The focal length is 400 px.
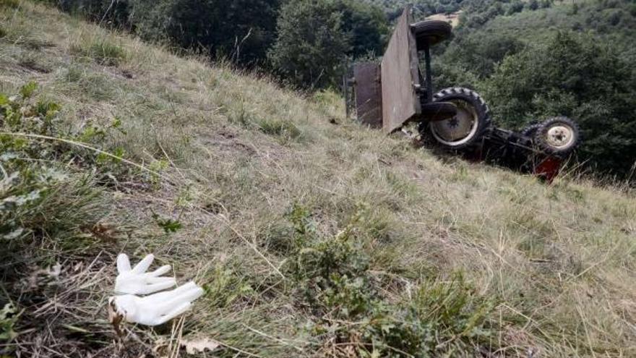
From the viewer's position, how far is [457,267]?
1890mm

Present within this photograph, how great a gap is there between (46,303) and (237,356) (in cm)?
54

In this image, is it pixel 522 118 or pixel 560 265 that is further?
pixel 522 118

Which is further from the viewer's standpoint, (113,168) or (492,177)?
(492,177)

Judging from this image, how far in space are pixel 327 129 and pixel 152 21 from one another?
19460 millimetres

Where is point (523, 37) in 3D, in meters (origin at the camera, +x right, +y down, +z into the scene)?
(28.04, -19.22, 54.69)

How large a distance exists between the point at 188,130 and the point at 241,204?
49.6 inches

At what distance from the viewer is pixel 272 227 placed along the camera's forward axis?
183 centimetres

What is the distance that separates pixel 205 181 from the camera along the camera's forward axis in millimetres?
2197

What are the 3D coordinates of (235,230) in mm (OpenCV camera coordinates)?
(-358, 222, 1735)

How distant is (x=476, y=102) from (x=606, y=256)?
3.71 metres

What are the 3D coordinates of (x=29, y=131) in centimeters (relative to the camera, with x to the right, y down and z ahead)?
(-125, -20, 174)

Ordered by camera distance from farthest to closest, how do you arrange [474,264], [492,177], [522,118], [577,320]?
[522,118]
[492,177]
[474,264]
[577,320]

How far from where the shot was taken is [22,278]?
1.07m

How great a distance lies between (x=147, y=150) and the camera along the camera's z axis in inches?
91.1

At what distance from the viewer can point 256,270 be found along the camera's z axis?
61.6 inches

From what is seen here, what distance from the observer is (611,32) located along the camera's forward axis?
167 ft

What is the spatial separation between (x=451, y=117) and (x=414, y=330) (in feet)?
15.2

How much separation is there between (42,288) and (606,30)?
219ft

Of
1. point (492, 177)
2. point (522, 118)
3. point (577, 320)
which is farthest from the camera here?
point (522, 118)

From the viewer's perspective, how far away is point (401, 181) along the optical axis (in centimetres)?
315

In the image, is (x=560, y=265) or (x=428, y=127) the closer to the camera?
(x=560, y=265)

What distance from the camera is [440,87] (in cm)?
3425
